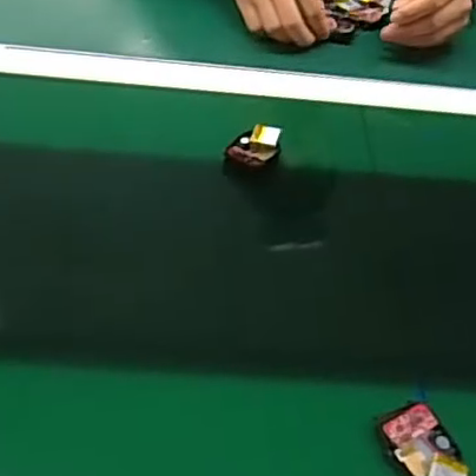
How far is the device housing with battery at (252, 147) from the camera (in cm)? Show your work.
Edges: (225, 149), (280, 149)
True size: about 4.5 cm
Size in pixels = 280 - 225 = 55 px
Focal length: about 750 px
Distance = focal length * true size / size in pixels = 750 * 4.5 / 55 = 61.4 cm
